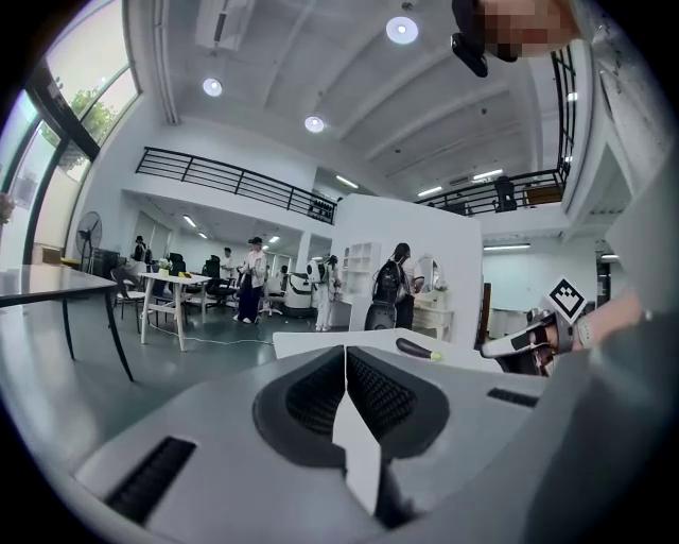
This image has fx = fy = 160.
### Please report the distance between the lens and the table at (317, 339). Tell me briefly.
1.8 ft from the camera.

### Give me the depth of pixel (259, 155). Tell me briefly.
Looks like 12.0 ft.

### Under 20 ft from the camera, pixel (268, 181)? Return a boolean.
True

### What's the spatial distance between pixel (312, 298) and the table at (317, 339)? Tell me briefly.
Around 10.6 ft, point to point.

